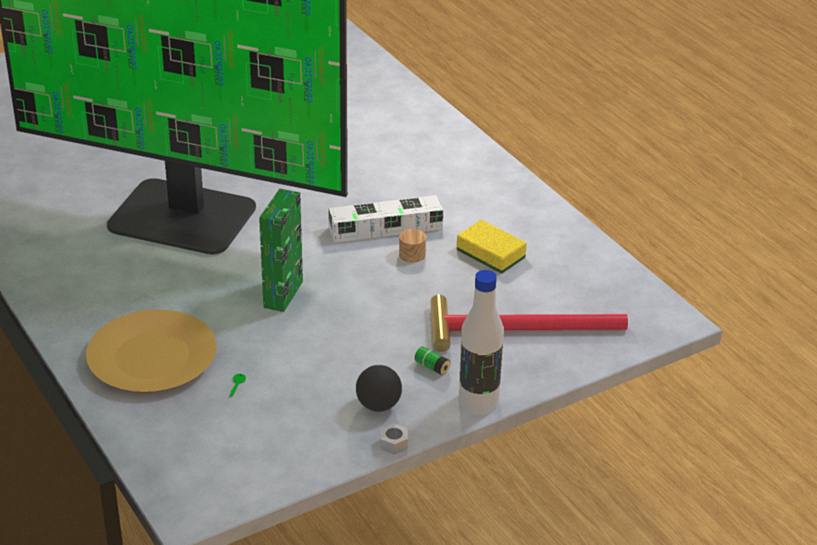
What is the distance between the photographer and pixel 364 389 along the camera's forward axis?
227.1 centimetres

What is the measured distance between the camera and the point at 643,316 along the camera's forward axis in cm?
250.1

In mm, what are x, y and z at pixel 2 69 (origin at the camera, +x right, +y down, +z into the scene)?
(-798, -400, 3099)

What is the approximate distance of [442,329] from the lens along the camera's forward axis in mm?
2422

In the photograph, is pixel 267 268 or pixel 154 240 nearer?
pixel 267 268

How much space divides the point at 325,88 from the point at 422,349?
1.422ft

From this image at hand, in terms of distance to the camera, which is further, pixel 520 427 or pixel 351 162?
pixel 520 427

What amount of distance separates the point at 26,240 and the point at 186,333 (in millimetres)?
390

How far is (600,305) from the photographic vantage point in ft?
8.276

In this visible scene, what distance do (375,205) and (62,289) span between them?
0.538m

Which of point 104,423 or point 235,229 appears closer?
point 104,423

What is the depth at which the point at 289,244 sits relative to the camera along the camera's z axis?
2.454m

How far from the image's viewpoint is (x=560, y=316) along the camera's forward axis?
2.456m

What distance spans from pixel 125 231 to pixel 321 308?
0.388m

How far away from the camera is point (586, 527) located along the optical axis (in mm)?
3036

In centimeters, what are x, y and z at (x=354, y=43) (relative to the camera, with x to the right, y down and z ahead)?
(-11.0, -46.6, 320.8)

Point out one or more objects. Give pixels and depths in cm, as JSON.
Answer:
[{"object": "monitor", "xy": [187, 99], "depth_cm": 254.5}, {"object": "battery", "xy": [432, 360], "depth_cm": 236.9}]

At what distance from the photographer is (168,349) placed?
7.900 feet
